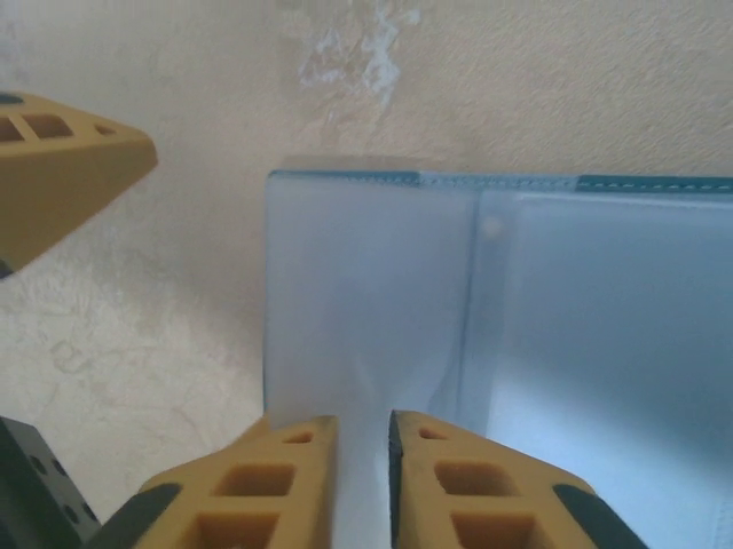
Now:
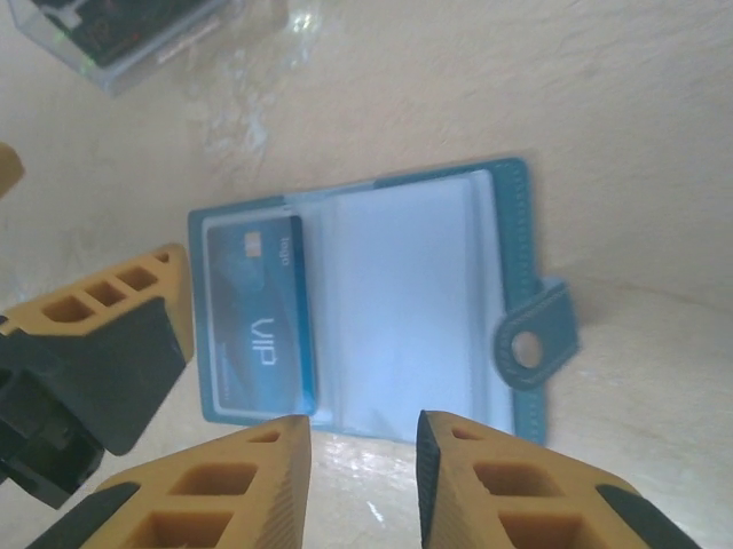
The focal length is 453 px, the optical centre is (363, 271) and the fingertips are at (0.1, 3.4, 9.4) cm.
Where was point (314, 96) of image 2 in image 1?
[488, 19]
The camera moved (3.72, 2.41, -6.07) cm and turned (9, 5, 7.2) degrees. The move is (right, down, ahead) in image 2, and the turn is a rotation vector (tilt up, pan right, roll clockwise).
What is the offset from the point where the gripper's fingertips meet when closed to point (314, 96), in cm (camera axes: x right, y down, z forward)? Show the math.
Same point in image 1: (488, 19)
Lens distortion: small
With the camera's turn undone = (488, 19) rotated by (-9, -5, -7.2) degrees = (414, 99)
Disparity in x = 414 − 314 = 100 px
Pixels from centre = 414 − 363 = 51 px
Depth = (focal length × move right − pixels from centre × move ahead) / disparity = (453 × 3.72 − 51 × (-6.07)) / 100 = (1685.16 − (-309.57)) / 100 = 1994.73 / 100 = 19.9 cm
Right of the camera = (x − centre x) × depth / focal length = (314 − 363) × 19.9 / 453 = -2.2 cm
Down from the camera = (y − centre y) × depth / focal length = (96 − 271) × 19.9 / 453 = -7.7 cm
From the fingertips = (right, down, depth) − fingertips = (-2.2, -7.7, 19.9) − (0.1, 3.4, 9.4) = (-2.3, -11.1, 10.5) cm
Is that point where the fingertips would close? no
